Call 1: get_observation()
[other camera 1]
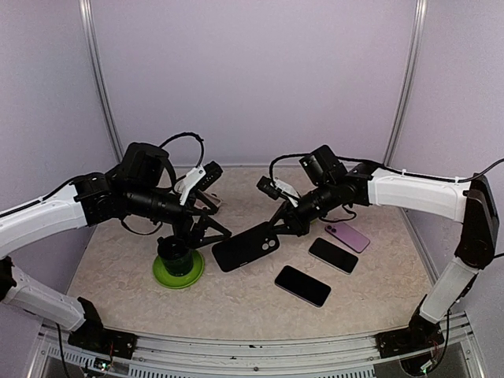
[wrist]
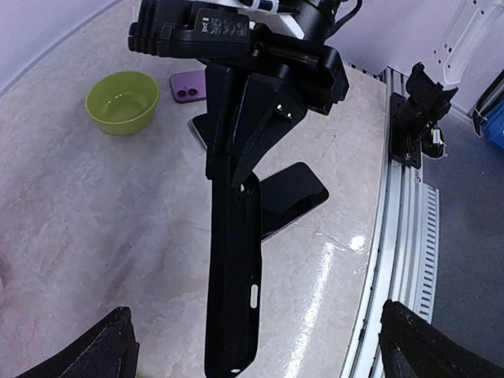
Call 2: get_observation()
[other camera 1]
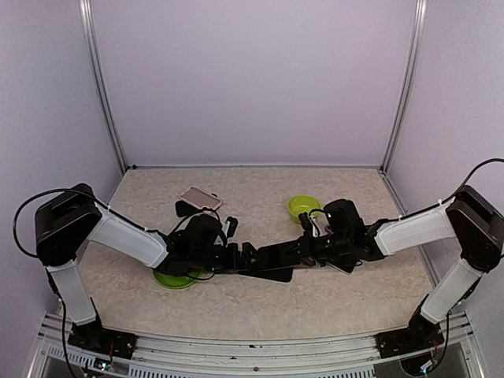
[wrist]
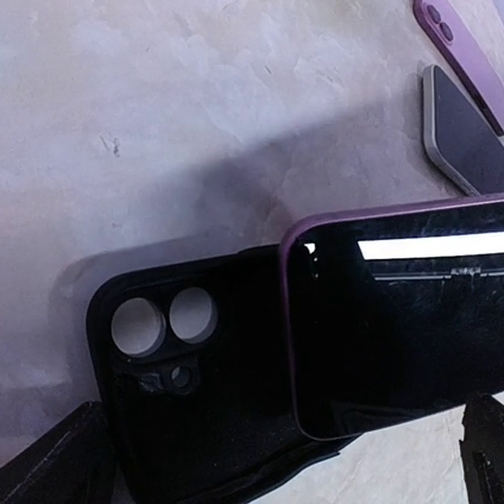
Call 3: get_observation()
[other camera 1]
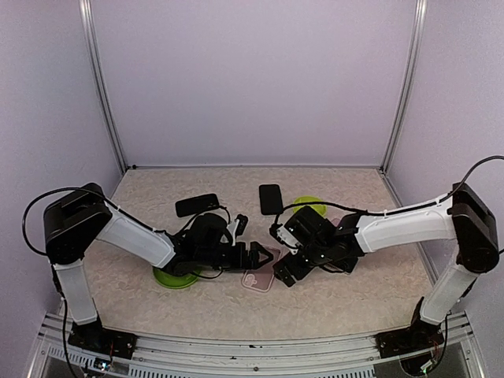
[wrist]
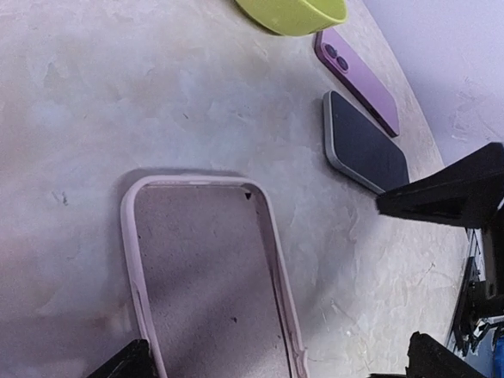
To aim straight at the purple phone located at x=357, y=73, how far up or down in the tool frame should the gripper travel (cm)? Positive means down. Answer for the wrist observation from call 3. -8.5
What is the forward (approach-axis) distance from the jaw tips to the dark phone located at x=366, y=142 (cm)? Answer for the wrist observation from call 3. 19.3
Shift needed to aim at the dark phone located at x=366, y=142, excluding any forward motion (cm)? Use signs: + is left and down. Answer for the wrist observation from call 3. -8.0, -2.5
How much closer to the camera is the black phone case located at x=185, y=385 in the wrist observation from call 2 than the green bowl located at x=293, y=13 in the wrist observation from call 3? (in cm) 6.6
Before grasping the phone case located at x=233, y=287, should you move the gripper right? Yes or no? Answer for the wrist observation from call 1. no
